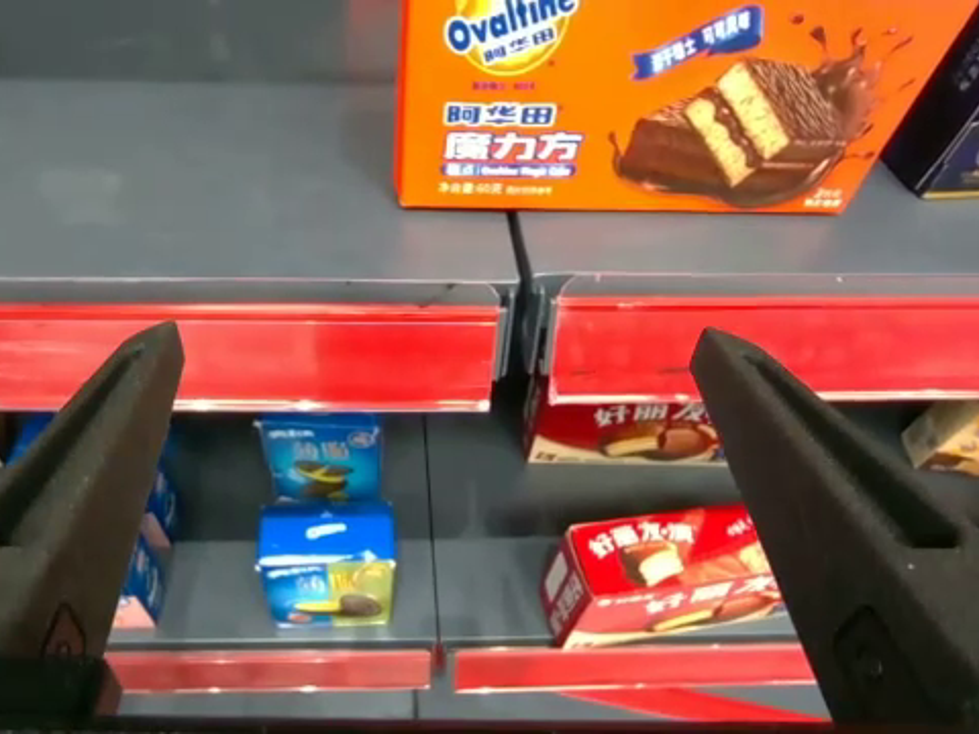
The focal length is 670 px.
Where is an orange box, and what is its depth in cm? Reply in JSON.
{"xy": [686, 105], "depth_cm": 23.3}
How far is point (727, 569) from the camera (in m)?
0.501
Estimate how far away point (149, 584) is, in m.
0.543
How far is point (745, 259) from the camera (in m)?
0.249
